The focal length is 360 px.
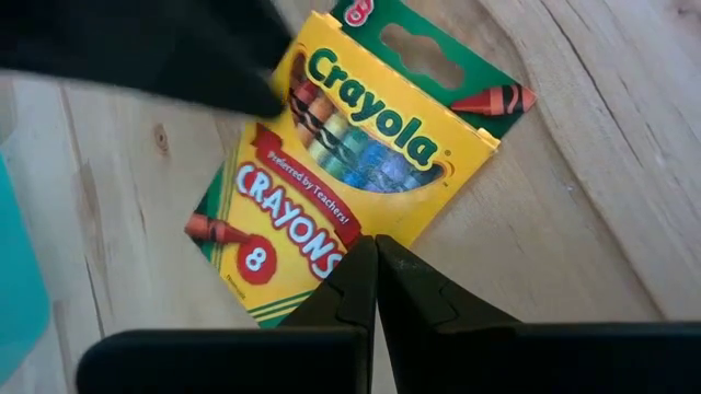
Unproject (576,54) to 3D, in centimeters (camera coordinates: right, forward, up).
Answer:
(6.1, 9.4, 3.7)

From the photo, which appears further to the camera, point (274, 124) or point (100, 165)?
point (100, 165)

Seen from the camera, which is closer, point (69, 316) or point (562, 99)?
point (562, 99)

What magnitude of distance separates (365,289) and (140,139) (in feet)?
0.499

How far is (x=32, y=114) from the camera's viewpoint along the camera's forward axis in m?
0.220

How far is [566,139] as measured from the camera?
0.310 feet

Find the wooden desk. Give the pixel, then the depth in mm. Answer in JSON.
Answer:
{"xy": [592, 208], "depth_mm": 92}

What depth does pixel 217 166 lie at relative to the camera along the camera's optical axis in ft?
0.490

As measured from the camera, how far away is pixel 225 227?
5.23 inches

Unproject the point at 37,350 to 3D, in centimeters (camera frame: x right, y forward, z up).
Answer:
(-18.4, 21.0, -9.3)

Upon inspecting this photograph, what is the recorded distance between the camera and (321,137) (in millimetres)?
115

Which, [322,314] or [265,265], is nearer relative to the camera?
[322,314]

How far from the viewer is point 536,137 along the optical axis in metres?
0.098

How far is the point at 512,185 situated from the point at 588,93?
3.0 centimetres

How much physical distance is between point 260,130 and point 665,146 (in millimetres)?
115

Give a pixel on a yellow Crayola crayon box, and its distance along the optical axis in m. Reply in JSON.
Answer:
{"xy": [345, 176], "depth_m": 0.111}

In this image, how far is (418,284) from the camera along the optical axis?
0.242 ft

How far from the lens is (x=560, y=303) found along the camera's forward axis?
94 mm

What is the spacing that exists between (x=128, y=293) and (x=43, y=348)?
0.088m
